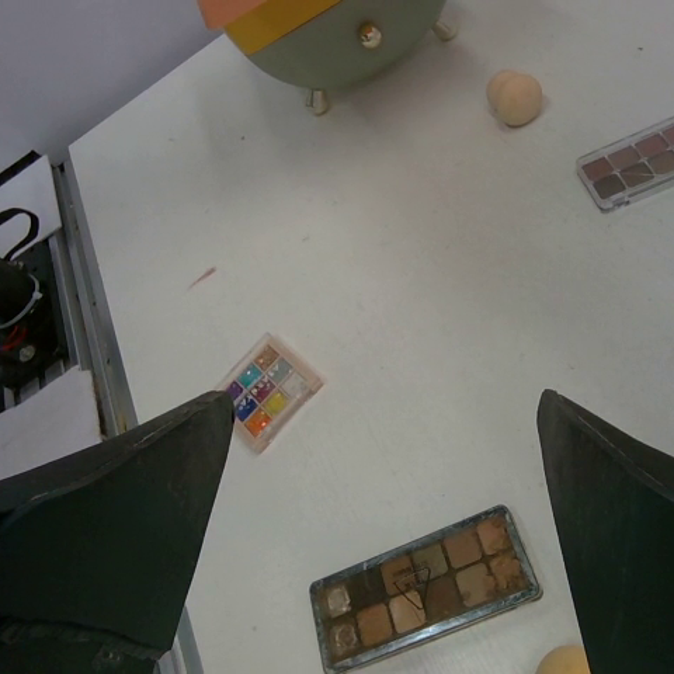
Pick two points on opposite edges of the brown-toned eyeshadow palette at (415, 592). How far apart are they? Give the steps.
True size ≈ 13.1 cm
Endpoints: (317, 631), (523, 550)
Apparent size = √((523 - 317)² + (631 - 550)²) = 221 px
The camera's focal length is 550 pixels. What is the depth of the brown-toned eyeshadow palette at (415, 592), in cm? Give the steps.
Distance = focal length · true size / apparent size = 550 · 13.1 / 221 = 32.6 cm
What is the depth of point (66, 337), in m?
0.549
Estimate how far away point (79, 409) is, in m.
0.491
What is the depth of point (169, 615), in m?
0.113
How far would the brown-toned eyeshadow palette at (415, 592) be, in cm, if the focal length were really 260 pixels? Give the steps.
Distance = focal length · true size / apparent size = 260 · 13.1 / 221 = 15.4 cm
